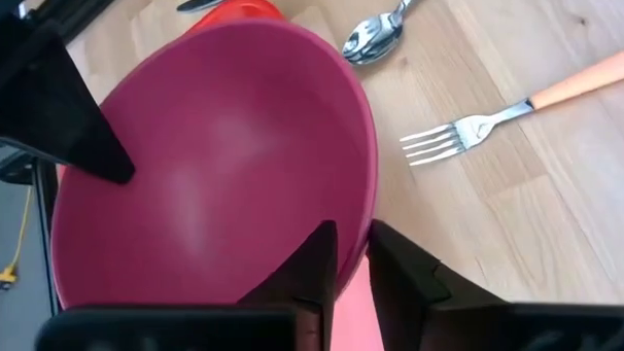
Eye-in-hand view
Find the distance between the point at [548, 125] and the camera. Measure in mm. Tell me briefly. The point at [548, 125] is at a depth of 223 millimetres.
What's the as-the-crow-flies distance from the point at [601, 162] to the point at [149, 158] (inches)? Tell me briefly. The real-world distance between the point at [601, 162] and the point at [149, 158] is approximately 10.7 inches.
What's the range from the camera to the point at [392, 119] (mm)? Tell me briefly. From the viewpoint of this photo, the point at [392, 119] is 272 millimetres away.
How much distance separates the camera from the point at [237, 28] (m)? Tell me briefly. Measured from the camera, the point at [237, 28] is 0.138 metres away.
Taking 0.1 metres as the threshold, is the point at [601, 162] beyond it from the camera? Yep.
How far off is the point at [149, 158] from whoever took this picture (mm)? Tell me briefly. The point at [149, 158] is at a depth of 173 millimetres.
